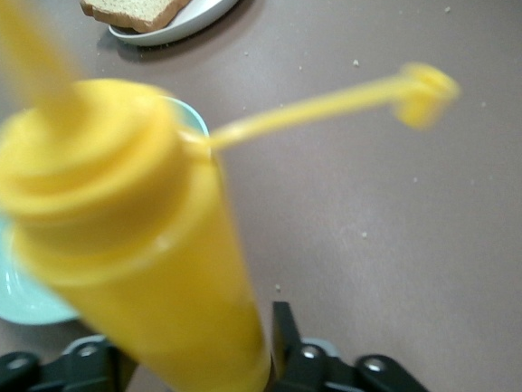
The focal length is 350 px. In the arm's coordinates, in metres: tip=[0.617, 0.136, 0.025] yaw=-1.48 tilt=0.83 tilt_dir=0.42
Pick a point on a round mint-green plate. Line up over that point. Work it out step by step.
Round mint-green plate: pixel (8, 291)
Going straight down, the gripper lands at: (211, 318)
Gap right in the picture ≈ -0.156 m
Gap up in the picture ≈ 0.040 m
Picture right, in the arm's axes = (cos(yaw), sin(yaw)) = (cos(-1.48), sin(-1.48)) = (0.091, -0.996)
Picture up, in the arm's axes = (-sin(yaw), cos(yaw)) = (0.996, 0.091)
Move = gap right × picture right + gap up × picture up = -0.156 × (0.091, -0.996) + 0.040 × (0.996, 0.091) = (0.026, 0.159) m
Target = tip + move = (0.617, 0.136) + (0.026, 0.159) = (0.643, 0.295) m
Length of the move = √(0.026² + 0.159²) = 0.161 m
Lined up already (within 0.02 m)? 0.161 ≥ 0.02, so no
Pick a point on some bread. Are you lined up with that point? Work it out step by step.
Bread: pixel (140, 1)
Going straight down, the gripper lands at: (211, 318)
Gap right in the picture ≈ -0.107 m
Gap up in the picture ≈ 0.407 m
Picture right, in the arm's axes = (cos(yaw), sin(yaw)) = (cos(-1.48), sin(-1.48)) = (0.091, -0.996)
Picture up, in the arm's axes = (-sin(yaw), cos(yaw)) = (0.996, 0.091)
Move = gap right × picture right + gap up × picture up = -0.107 × (0.091, -0.996) + 0.407 × (0.996, 0.091) = (0.396, 0.144) m
Target = tip + move = (0.617, 0.136) + (0.396, 0.144) = (1.013, 0.280) m
Length of the move = √(0.396² + 0.144²) = 0.421 m
Lined up (within 0.02 m)? 0.421 ≥ 0.02, so no
